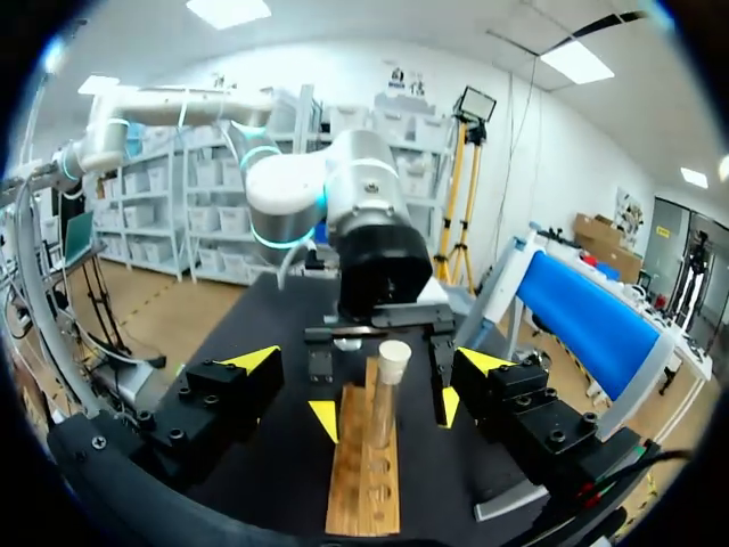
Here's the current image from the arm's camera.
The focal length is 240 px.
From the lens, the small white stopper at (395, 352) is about 15.5 centimeters away.
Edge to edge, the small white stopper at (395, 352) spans 1.9 centimeters.
